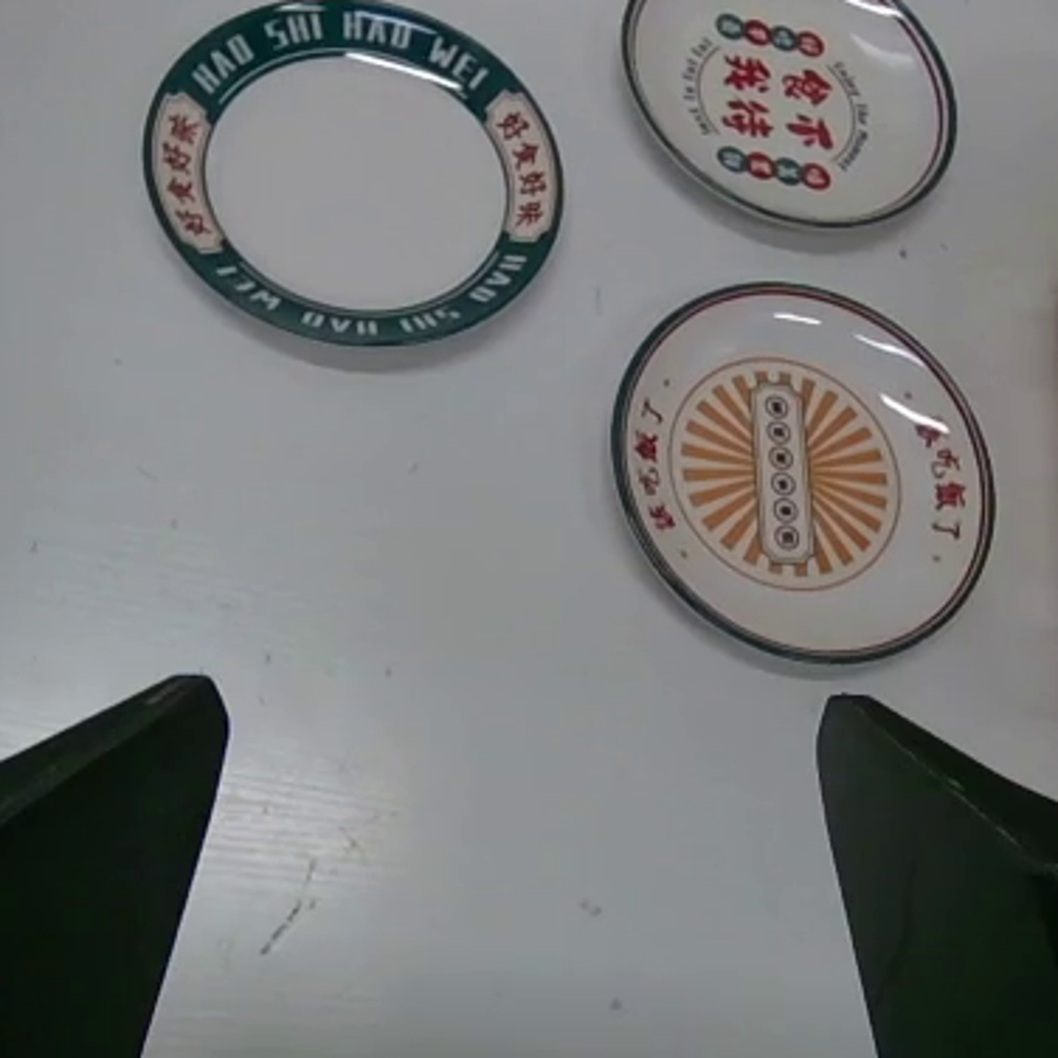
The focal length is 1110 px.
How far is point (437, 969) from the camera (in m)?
0.447
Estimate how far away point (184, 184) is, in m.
0.515
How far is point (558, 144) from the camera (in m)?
0.582
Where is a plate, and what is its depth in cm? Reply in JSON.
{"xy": [350, 164], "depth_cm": 54.9}
